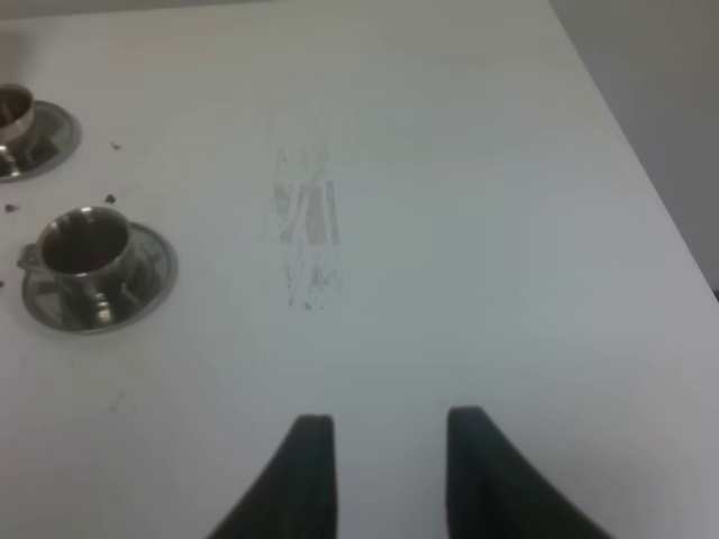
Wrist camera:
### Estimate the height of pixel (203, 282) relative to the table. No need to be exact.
~0cm

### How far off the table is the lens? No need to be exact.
~36cm

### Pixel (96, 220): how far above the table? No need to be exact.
~4cm

